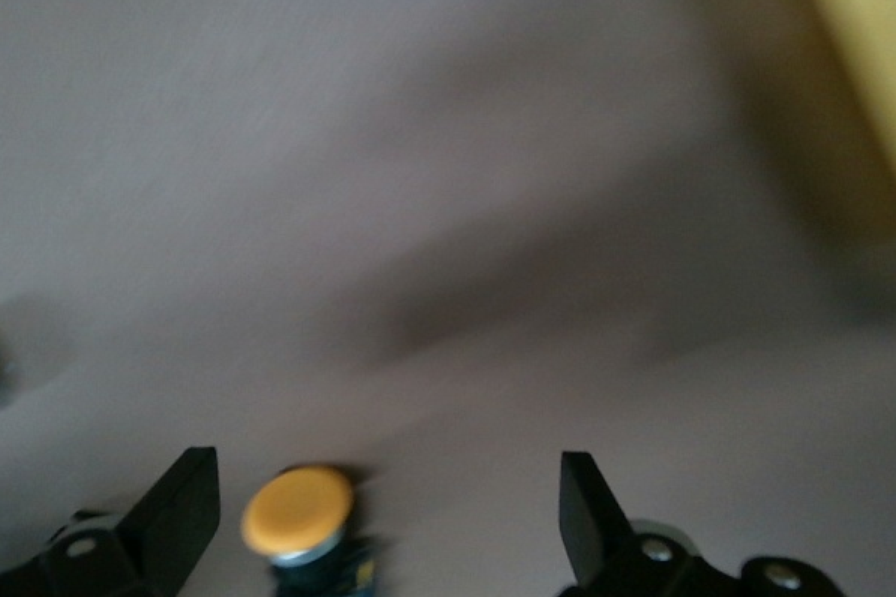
where's the yellow button at pixel (297, 512) from the tool tip, lateral vertical and depth
Reply in plain English.
Answer:
4.2cm to the left, 5.0cm down and 5.8cm forward in the hand's frame.
